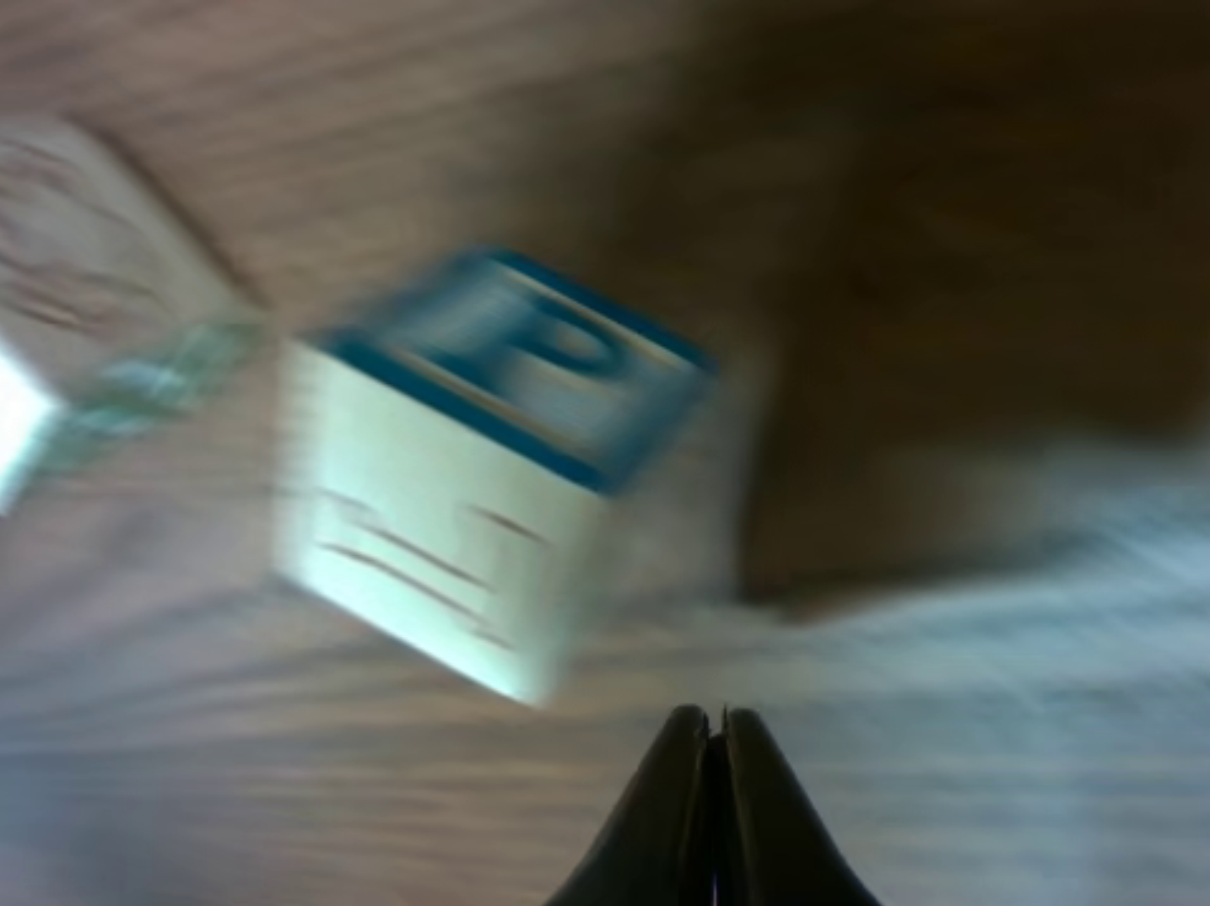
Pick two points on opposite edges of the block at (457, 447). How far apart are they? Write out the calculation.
Physical size ≈ 4.0 cm
Opposite edges: (371, 620), (546, 272)
Size in the image = √((546 - 371)² + (620 - 272)²) = 390 px
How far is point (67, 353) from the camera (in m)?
0.088
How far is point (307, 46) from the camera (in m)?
0.088
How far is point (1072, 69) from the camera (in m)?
0.067
